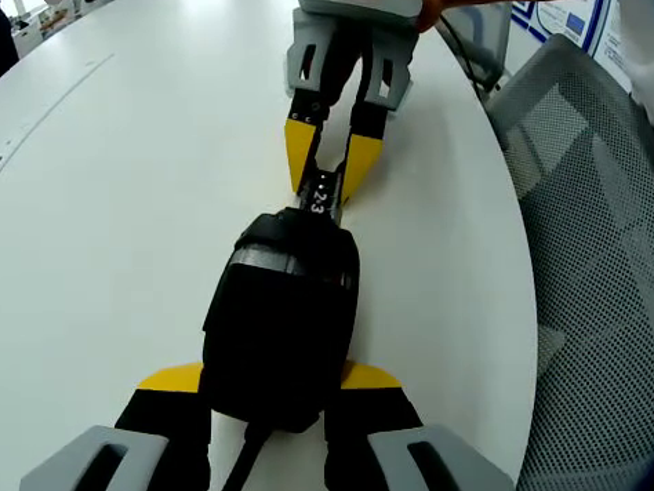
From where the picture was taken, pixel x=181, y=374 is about 3.4 in away.
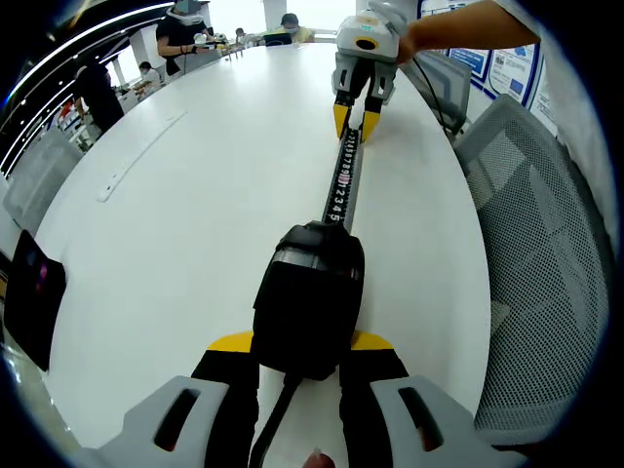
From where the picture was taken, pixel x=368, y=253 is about 7.0 in away.
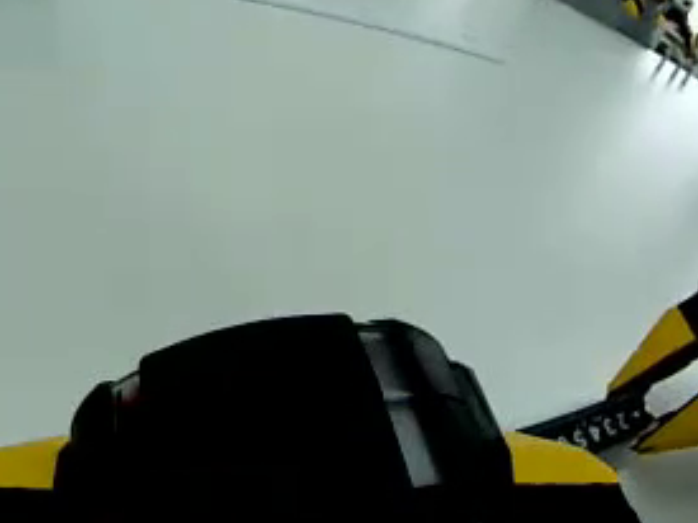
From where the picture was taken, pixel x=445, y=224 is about 11.0 in away.
